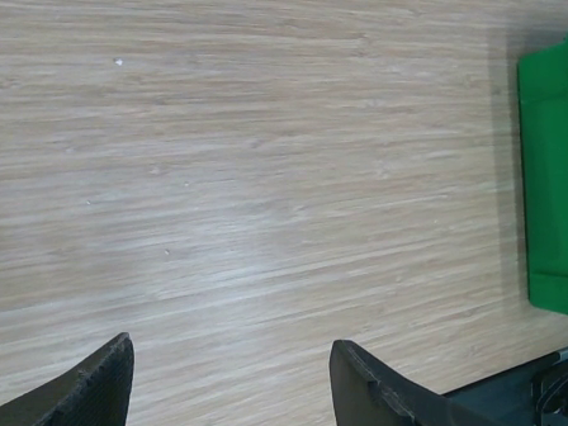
**Question:** Left/right offset of the green tray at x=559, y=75 with respect to the end effector?
**Answer:** right: 24.5 centimeters

